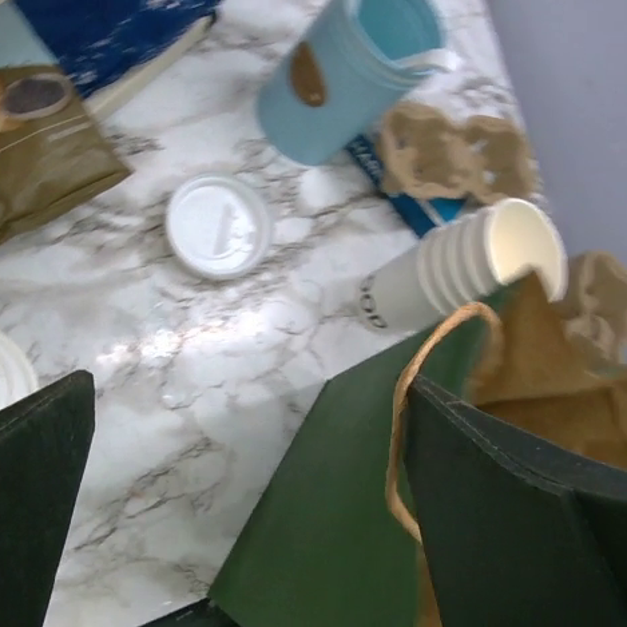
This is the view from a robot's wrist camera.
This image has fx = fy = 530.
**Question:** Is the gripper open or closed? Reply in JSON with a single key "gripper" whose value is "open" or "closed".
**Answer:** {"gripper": "open"}

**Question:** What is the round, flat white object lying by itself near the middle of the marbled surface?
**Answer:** It is a white lid for a disposable cup.

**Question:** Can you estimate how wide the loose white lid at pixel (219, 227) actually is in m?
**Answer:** Edge to edge, the loose white lid at pixel (219, 227) spans 0.092 m.

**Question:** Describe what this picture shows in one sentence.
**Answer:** A gripper's dark fingers are over a white marbled surface holding a green paper bag with a twisted handle, a stack of white cups, a light blue cup, white lids, molded cardboard carriers and some packets.

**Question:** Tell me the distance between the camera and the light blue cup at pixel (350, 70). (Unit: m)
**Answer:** The scene depth at the light blue cup at pixel (350, 70) is 0.421 m.

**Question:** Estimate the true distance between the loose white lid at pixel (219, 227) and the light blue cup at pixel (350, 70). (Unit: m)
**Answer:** Straight-line distance, the loose white lid at pixel (219, 227) to the light blue cup at pixel (350, 70): 0.167 m.

